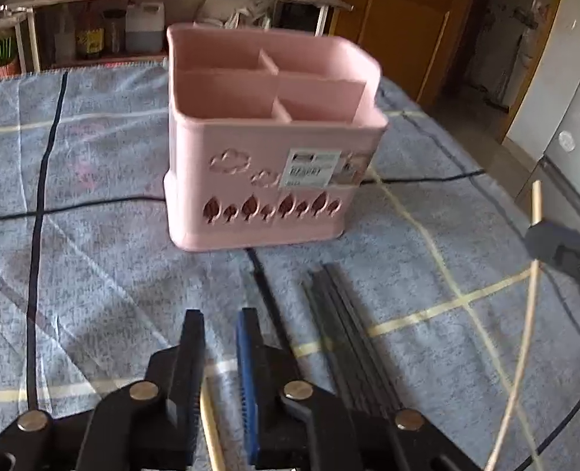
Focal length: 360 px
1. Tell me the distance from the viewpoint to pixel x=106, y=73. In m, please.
approx. 0.425 metres
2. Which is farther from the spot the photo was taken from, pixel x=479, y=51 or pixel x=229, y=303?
pixel x=479, y=51
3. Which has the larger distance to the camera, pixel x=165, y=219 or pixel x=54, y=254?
pixel x=165, y=219
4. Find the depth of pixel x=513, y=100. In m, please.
approx. 3.259 metres
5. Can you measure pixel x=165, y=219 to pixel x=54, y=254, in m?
approx. 0.094 metres
